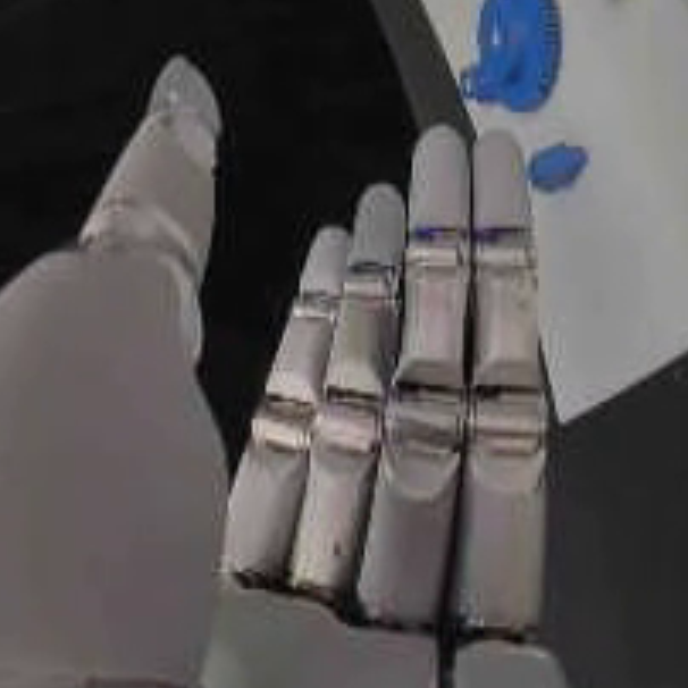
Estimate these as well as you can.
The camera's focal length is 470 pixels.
dist point (117, 35) to point (35, 18) (millimeters): 288
point (8, 39) depth (millimeters): 1019
estimated depth of point (117, 35) (millimeters): 1119
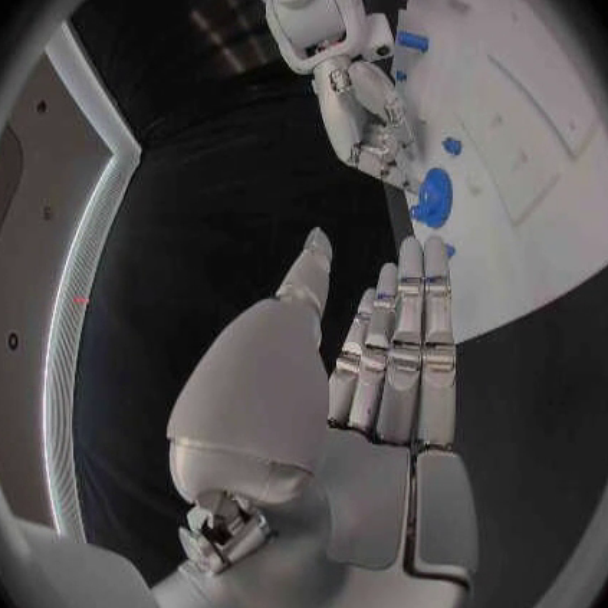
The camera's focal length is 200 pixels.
dist point (199, 176) to point (262, 166) (millimeters): 468
point (199, 176) depth (millimeters): 1185
estimated depth of point (187, 158) (millimeters): 1189
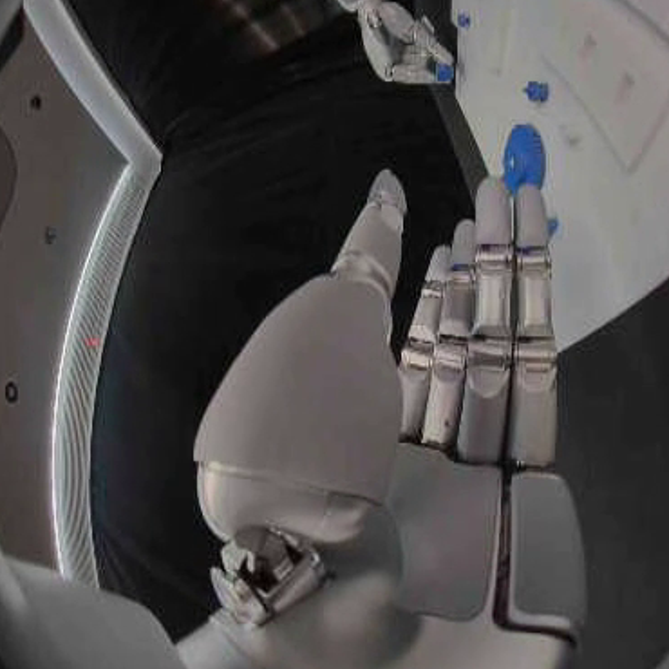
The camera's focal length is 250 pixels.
dist point (301, 154) to point (194, 190) (millimeters): 714
point (223, 250) depth (millimeters): 1259
estimated depth of point (210, 223) (millimeters): 1284
